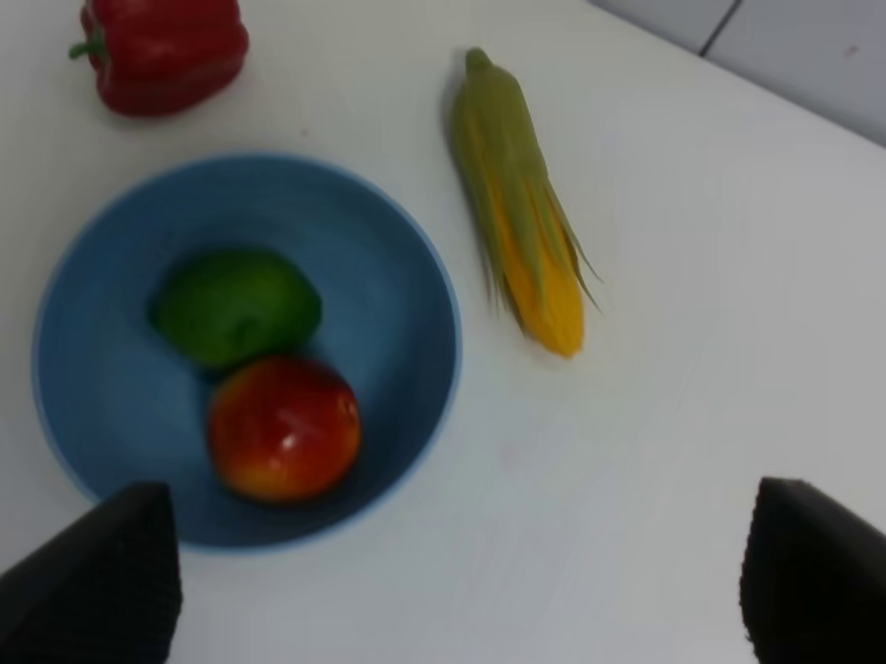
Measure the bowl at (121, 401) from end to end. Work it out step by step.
Actual size ≈ 19.8 cm
Edge pixels: (35, 352), (460, 352)
Apparent size = 460 - 35 = 425 px
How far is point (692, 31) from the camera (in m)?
0.557
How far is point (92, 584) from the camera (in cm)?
9.1
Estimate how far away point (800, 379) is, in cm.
52.3
